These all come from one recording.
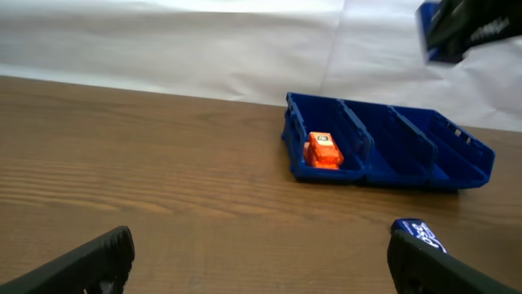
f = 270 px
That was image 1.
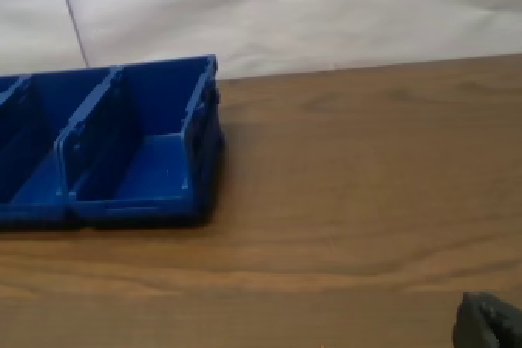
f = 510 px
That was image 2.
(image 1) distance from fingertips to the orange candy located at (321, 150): 30.5 centimetres.
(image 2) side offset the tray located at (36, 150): Left by 19.4 centimetres.
